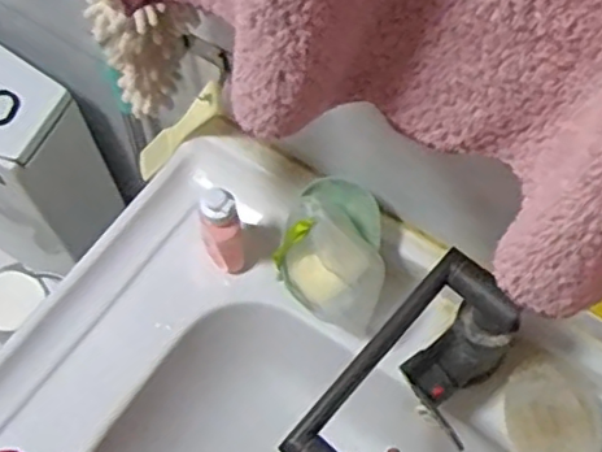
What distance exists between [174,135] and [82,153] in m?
0.427

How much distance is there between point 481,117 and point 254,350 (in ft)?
1.448

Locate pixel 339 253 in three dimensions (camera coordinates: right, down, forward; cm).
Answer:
(3.3, 2.4, 65.6)

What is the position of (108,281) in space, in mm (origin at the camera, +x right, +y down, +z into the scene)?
(-185, 53, 721)

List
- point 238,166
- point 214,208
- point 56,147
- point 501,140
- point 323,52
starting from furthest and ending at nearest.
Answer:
point 56,147
point 238,166
point 214,208
point 501,140
point 323,52

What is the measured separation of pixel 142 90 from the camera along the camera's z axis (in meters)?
0.521

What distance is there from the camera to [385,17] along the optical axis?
32.2cm

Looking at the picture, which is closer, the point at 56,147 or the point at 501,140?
the point at 501,140

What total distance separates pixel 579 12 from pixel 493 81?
0.173ft

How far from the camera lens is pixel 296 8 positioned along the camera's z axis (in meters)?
0.291

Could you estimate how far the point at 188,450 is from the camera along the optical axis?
0.716 m

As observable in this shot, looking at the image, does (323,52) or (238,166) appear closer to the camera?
(323,52)

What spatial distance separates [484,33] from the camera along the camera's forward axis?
0.989 ft

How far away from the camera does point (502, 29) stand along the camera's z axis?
0.968ft

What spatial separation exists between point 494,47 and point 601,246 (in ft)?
0.292

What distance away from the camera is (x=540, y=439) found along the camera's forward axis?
2.099ft

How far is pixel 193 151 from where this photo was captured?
763 millimetres

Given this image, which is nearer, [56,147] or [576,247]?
[576,247]

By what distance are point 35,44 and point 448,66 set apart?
0.718 metres

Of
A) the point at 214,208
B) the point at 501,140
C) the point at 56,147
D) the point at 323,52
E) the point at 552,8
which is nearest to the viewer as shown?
the point at 552,8

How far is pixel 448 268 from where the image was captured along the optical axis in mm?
566

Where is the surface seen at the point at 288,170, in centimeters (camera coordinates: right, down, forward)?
(-1.2, -5.6, 75.7)

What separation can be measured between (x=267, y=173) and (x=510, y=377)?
302 millimetres
